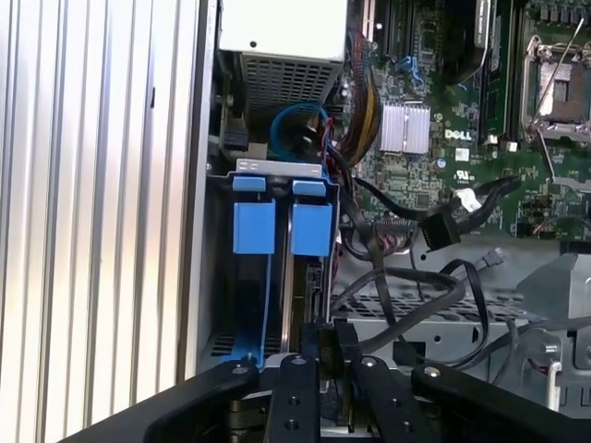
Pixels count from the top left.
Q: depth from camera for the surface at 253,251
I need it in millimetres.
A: 187 millimetres
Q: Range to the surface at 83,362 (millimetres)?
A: 332 millimetres
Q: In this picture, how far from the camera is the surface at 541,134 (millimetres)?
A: 334 millimetres
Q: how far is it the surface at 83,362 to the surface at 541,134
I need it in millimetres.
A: 472 millimetres
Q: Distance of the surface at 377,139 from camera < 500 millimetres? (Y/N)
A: Y
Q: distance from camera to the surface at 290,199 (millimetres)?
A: 193 millimetres
